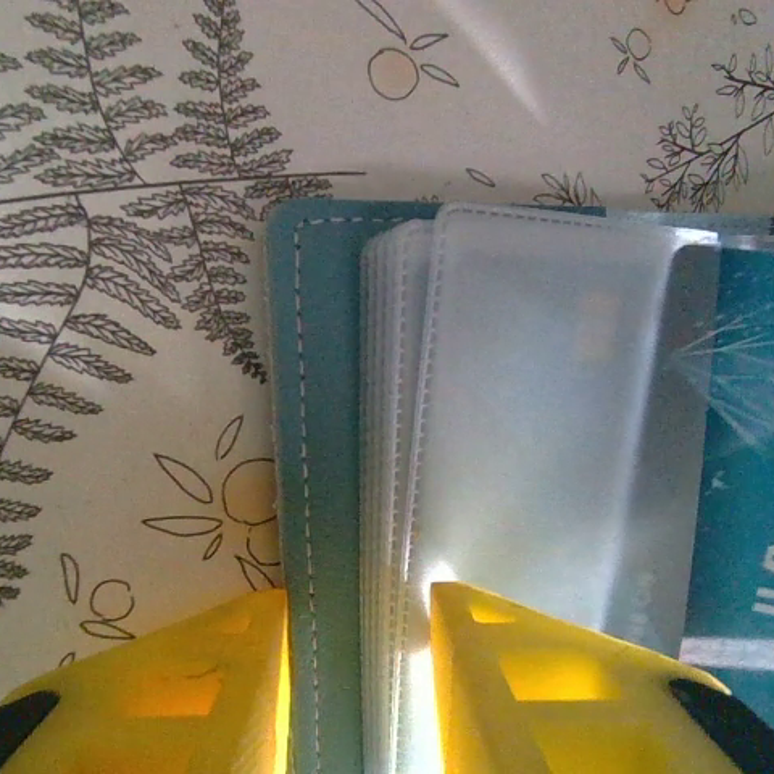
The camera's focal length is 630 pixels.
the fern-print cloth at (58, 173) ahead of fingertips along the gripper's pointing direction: 0.013 meters
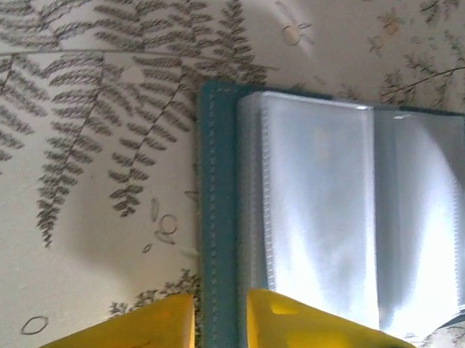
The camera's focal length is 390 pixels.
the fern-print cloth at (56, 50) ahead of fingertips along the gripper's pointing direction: 0.042 meters
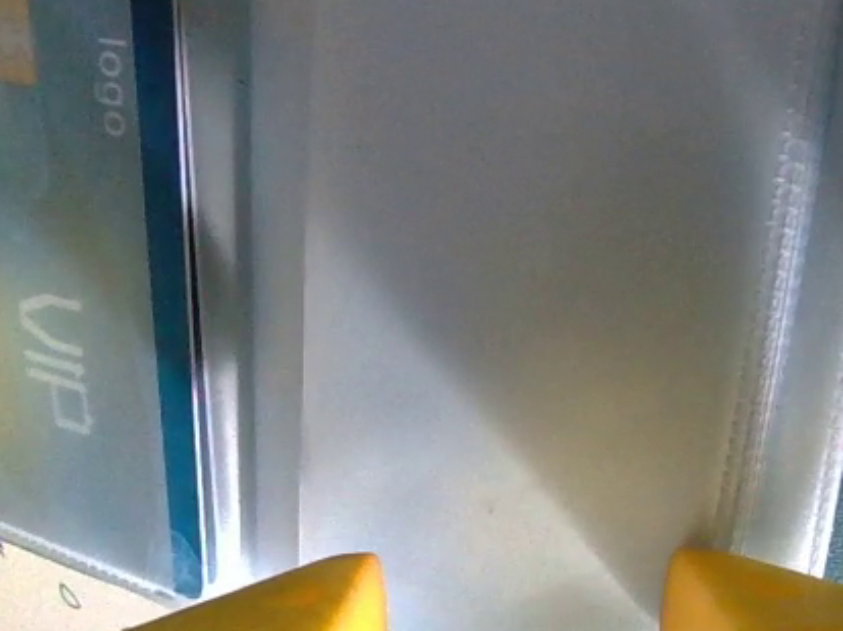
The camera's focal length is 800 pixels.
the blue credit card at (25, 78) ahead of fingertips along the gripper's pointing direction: 0.032 meters
